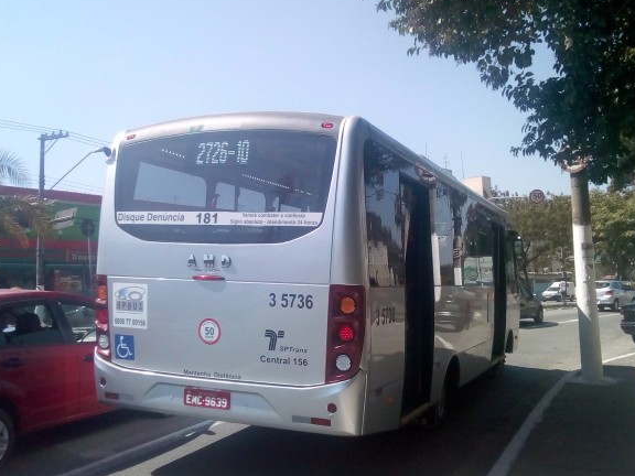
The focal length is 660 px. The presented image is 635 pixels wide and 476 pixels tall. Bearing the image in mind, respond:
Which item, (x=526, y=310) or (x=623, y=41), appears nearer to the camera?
(x=623, y=41)

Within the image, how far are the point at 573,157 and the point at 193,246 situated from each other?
4.85 m

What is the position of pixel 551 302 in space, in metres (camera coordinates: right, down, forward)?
(15.78, 4.35, 44.27)

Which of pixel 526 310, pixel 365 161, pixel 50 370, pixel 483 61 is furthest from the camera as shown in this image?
pixel 526 310

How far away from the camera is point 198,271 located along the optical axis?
560 centimetres

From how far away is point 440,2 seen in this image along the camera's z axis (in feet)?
26.3

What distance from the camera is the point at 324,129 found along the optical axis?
17.9ft

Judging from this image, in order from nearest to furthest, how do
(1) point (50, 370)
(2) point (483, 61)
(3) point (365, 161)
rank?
(3) point (365, 161) → (1) point (50, 370) → (2) point (483, 61)

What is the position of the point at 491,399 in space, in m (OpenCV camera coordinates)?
(2.59, 2.41, 9.81)

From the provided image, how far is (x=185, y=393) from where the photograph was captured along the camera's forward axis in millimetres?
5568

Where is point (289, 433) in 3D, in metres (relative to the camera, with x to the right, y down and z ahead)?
(-0.31, 2.17, 7.31)

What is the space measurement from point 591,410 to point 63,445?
6.57 metres

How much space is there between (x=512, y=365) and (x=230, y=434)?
7.89m

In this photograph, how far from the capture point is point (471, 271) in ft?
28.8

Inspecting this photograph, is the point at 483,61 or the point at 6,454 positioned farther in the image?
the point at 483,61

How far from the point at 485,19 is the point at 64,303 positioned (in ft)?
19.7

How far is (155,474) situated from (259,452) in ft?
3.65

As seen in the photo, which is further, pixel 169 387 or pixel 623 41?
pixel 623 41

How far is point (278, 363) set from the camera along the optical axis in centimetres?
526

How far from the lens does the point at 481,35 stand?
8.36m

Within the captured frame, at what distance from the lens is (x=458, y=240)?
8178 mm

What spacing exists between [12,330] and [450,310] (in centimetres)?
462

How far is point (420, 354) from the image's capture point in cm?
682
